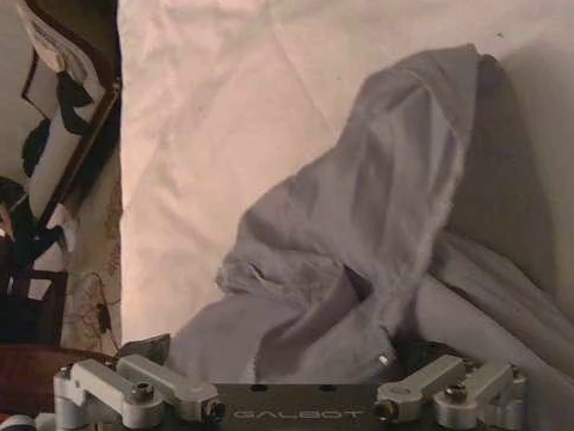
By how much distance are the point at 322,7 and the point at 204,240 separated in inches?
9.90

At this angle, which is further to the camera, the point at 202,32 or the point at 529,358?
the point at 202,32

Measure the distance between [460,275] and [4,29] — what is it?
12.459ft

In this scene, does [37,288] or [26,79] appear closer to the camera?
[26,79]

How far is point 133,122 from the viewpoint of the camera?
802 millimetres

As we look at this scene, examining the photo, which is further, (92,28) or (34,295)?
(34,295)

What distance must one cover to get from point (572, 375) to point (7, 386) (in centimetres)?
69.3

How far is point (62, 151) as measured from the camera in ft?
10.089

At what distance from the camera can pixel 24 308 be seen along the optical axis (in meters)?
3.506

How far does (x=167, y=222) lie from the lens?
0.551 metres

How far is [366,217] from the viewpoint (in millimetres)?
244

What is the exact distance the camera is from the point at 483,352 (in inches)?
7.12

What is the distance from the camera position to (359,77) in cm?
36.4

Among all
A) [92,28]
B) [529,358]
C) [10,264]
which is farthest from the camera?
[10,264]

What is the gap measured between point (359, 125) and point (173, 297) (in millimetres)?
315

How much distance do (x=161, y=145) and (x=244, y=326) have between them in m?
0.413

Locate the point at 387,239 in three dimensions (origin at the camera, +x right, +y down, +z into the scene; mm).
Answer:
(48, 12, 230)

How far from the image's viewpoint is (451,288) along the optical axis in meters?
0.202

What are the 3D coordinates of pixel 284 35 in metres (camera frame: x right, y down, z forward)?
(-0.003, -0.167, 0.439)

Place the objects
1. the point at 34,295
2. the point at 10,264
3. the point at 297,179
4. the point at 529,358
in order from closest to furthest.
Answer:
the point at 529,358
the point at 297,179
the point at 10,264
the point at 34,295

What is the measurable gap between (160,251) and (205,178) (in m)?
0.110

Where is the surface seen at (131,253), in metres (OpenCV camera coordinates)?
(-0.205, 0.051, 0.603)

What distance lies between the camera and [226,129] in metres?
0.487
